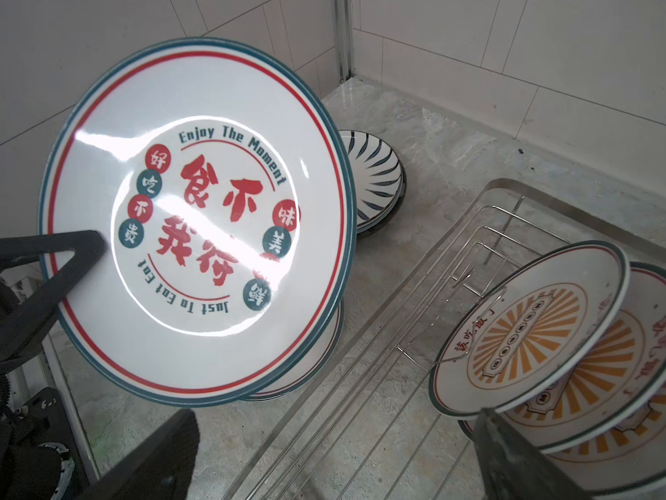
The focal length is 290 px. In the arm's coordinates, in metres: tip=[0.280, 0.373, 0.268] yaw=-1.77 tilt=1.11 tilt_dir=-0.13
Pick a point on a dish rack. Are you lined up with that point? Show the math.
Dish rack: pixel (362, 438)
Going straight down, the gripper lands at: (364, 466)
Error right in the picture ≈ -0.002 m
Error up in the picture ≈ 0.023 m
Picture right, in the arm's axes = (cos(yaw), sin(yaw)) = (cos(-1.77), sin(-1.77)) = (-0.198, -0.980)
Picture up, in the arm's axes = (-sin(yaw), cos(yaw)) = (0.980, -0.198)
Move = error right * picture right + error up * picture up = -0.002 * (-0.198, -0.980) + 0.023 * (0.980, -0.198) = (0.023, -0.003) m
Target = tip + move = (0.280, 0.373) + (0.023, -0.003) = (0.303, 0.370) m
Length of the move = sqrt(0.023^2 + (-0.003)^2) = 0.023 m
Lined up (within 0.02 m)? 0.023 >= 0.02, so no
